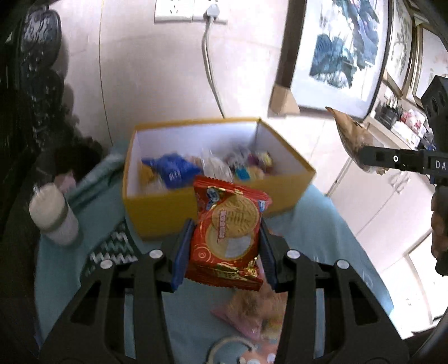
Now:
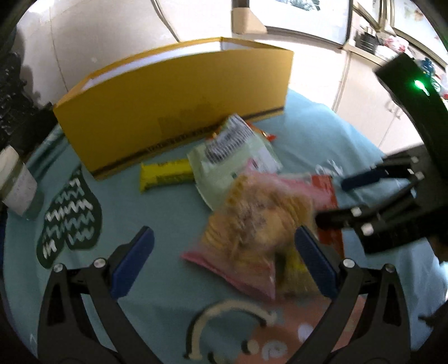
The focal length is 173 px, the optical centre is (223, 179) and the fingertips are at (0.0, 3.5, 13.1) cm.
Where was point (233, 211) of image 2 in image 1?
[249, 297]
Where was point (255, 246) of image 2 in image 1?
[254, 315]
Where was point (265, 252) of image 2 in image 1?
[258, 318]
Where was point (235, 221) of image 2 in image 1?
[248, 302]
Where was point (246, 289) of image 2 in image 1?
[245, 332]
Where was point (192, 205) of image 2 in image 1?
[225, 290]
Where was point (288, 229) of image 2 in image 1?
[274, 310]
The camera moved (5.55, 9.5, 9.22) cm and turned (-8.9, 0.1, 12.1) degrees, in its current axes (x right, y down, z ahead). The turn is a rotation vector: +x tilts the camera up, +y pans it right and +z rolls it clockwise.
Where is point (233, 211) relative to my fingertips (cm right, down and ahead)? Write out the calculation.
Match in image 1: (249, 297)
Lens distortion: too large to triangulate
Depth ≈ 12.6 cm
Right of the camera = (x - centre x) · depth / focal length = (233 - 223) · 12.6 / 173 = 0.7 cm
Down from the camera = (y - centre y) · depth / focal length = (211 - 179) · 12.6 / 173 = 2.3 cm
From the fingertips = (right, down, depth) - fingertips = (0.7, 2.3, 12.6) - (0.0, 3.5, 13.1) = (0.7, -1.2, -0.5) cm
If I closed now, would that point be between the fingertips? maybe
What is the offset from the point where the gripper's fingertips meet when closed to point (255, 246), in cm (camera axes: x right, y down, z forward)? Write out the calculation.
Match in image 1: (254, 315)
Lens distortion: too large to triangulate
Depth ≈ 11.2 cm
Right of the camera ≈ 2.2 cm
Down from the camera ≈ 4.7 cm
From the fingertips = (right, down, depth) - fingertips = (2.2, 4.7, 11.2) - (0.0, 3.5, 13.1) = (2.2, 1.2, -1.9) cm
If I closed now, would that point be between the fingertips? maybe
